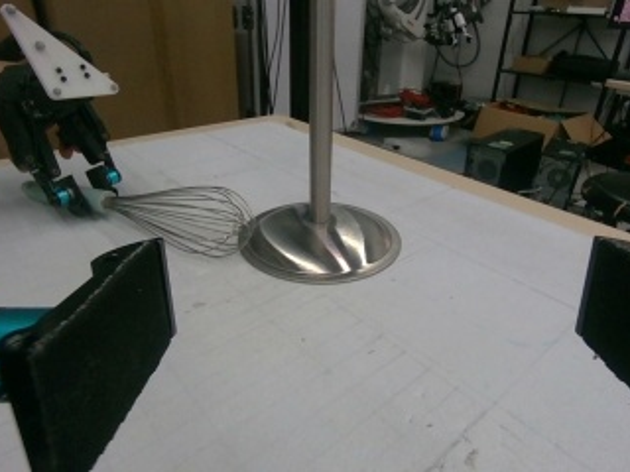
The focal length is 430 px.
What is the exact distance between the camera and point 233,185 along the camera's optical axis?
50.8cm

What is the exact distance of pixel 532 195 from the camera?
1710 mm

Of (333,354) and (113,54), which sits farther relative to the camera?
(113,54)

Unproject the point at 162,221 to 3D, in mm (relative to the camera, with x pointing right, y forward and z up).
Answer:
(-149, 424, 14)

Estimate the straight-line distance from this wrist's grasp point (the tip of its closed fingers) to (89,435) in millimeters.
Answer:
70

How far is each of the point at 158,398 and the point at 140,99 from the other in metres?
1.896

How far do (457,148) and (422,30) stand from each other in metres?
0.803

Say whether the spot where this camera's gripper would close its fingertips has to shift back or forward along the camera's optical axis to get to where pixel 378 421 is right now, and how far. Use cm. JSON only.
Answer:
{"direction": "forward", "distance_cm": 10.8}

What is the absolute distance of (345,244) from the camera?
0.363m

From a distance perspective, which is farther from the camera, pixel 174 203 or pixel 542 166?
pixel 542 166

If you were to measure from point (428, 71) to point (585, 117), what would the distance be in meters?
1.397

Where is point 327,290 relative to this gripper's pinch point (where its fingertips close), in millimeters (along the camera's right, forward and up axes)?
(-3, 211, -32)

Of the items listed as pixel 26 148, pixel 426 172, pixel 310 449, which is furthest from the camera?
pixel 426 172

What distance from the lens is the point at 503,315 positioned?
29.5 cm

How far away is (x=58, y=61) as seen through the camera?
1.139 ft

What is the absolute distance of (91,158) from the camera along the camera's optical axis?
1.406 ft

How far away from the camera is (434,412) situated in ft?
0.735

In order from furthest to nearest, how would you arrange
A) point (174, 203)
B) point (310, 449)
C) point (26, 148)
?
1. point (174, 203)
2. point (26, 148)
3. point (310, 449)

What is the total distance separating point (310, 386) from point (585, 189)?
43.97 inches

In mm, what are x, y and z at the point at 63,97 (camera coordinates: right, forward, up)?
(-204, 352, 113)

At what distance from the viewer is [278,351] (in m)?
0.267

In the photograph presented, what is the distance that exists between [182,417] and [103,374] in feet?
0.570

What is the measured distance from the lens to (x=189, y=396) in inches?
9.27

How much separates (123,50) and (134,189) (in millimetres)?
1554

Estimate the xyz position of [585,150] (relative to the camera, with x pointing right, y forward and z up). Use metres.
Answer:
(1.058, 1.627, 0.334)

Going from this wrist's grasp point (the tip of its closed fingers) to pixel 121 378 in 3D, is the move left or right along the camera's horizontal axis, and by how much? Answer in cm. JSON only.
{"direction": "left", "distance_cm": 4.6}

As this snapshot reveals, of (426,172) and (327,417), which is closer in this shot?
(327,417)
